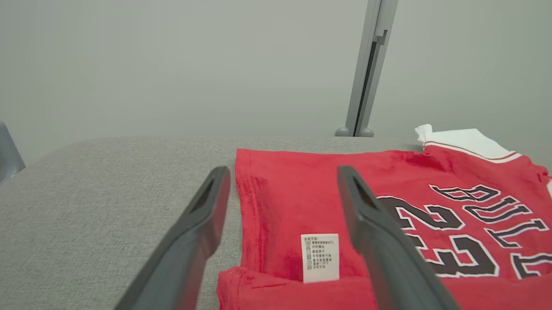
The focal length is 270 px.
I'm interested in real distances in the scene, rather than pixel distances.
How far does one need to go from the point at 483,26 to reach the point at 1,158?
1.382 meters

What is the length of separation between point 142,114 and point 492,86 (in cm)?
97.9

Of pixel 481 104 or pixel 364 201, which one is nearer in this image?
pixel 364 201

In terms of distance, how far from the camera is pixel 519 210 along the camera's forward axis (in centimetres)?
25.2

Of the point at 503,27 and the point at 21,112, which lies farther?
the point at 21,112

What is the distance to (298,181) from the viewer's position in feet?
0.950

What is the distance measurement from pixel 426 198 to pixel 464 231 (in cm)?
5.2

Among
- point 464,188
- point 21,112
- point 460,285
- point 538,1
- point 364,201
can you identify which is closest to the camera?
point 364,201

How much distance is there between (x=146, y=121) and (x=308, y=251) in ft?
2.325

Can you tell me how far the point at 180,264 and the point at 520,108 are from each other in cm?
103.1

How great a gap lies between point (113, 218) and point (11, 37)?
2.299 ft

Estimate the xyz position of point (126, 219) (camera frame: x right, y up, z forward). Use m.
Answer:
(-0.140, -0.061, 0.258)

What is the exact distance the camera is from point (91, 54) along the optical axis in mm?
668

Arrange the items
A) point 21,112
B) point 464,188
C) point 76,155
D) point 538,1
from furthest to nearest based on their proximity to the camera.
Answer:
1. point 21,112
2. point 538,1
3. point 76,155
4. point 464,188

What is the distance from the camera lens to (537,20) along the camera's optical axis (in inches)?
24.68

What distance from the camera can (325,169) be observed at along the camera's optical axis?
1.085 feet

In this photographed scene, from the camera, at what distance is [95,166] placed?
1.148 ft

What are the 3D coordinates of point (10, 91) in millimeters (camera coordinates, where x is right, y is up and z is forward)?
(-694, 167, 704)

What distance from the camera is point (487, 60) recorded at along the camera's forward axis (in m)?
0.680

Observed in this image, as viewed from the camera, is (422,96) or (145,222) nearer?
(145,222)

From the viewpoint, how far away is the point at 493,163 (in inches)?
13.51

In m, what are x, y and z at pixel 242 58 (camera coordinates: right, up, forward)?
(-0.082, 0.244, 0.680)

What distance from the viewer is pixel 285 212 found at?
0.805 ft
